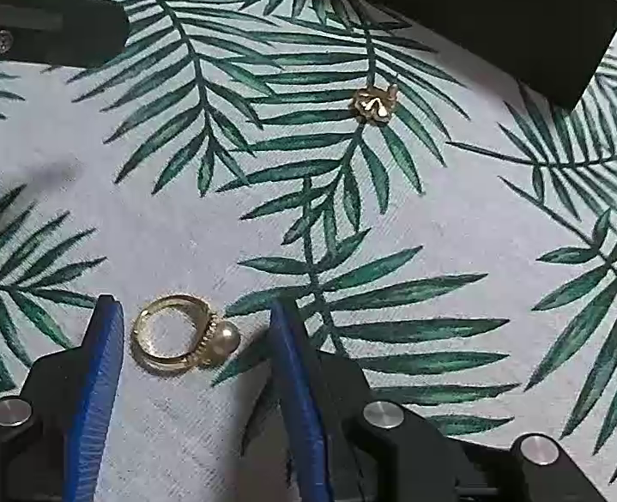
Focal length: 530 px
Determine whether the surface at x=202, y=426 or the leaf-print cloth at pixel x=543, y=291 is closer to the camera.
The surface at x=202, y=426
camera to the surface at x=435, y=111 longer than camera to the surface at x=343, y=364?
Yep
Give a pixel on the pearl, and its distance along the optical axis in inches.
x=178, y=335, 5.1 inches
